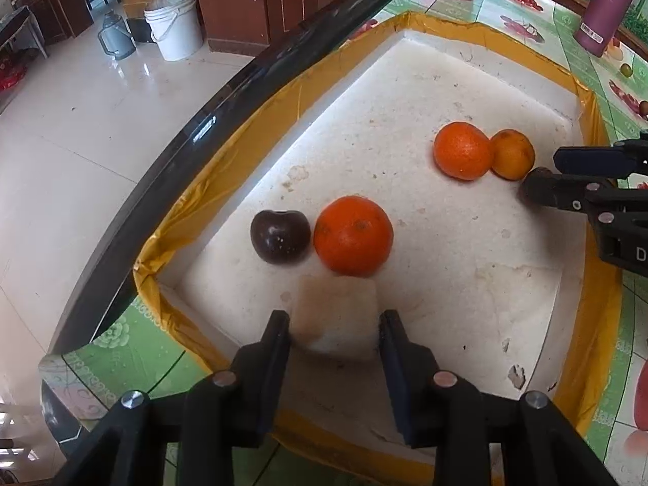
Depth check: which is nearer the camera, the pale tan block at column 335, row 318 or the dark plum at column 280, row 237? The pale tan block, it seems.
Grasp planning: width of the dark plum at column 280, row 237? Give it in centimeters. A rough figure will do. Approximately 3 cm.
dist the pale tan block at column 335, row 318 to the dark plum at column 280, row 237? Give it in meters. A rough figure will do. The distance is about 0.05 m.
